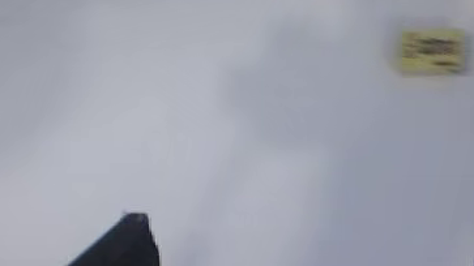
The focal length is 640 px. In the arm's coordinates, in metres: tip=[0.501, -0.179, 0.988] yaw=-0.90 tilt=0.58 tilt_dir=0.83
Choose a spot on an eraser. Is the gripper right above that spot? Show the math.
Eraser: at (432, 51)
Going straight down, the gripper lands at: (349, 205)
Offset right in the image ≈ 0.043 m
Offset up in the image ≈ 0.075 m
Image right, in the arm's axes = (cos(yaw), sin(yaw)) = (cos(-0.90), sin(-0.90)) = (0.622, -0.783)
Image up, in the arm's axes = (-sin(yaw), cos(yaw)) = (0.783, 0.622)
Move = offset right × image right + offset up × image up = 0.043 × (0.622, -0.783) + 0.075 × (0.783, 0.622) = (0.085, 0.013) m
Target = tip + move = (0.501, -0.179) + (0.085, 0.013) = (0.586, -0.166) m
Length of the move = √(0.085² + 0.013²) = 0.086 m
Lined up (within 0.02 m)? 0.086 ≥ 0.02, so no
